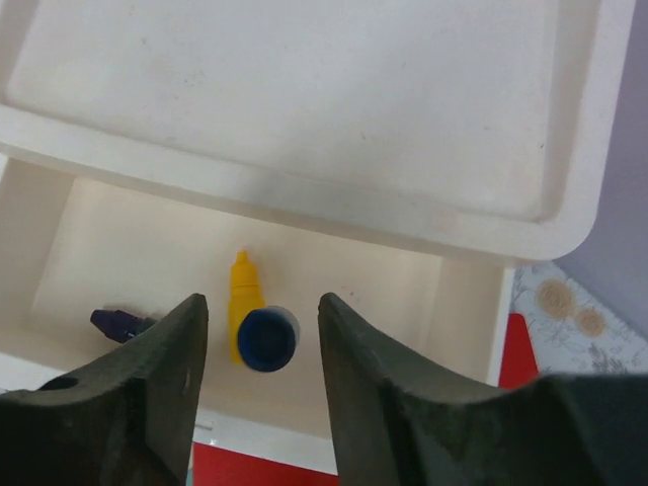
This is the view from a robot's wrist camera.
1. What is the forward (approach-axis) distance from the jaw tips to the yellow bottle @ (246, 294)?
About 0.054m.
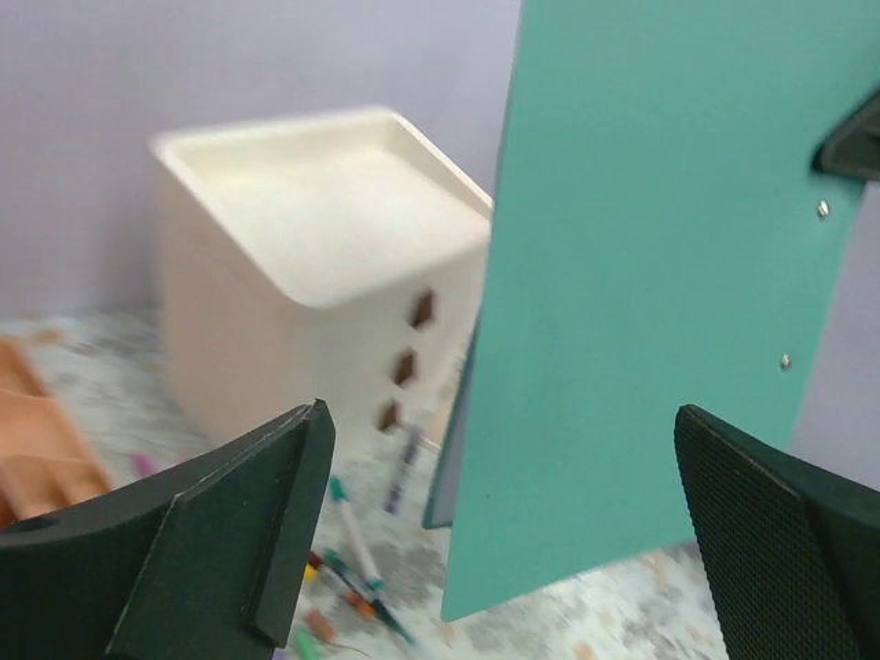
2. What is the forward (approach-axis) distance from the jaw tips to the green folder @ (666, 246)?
About 0.112m.
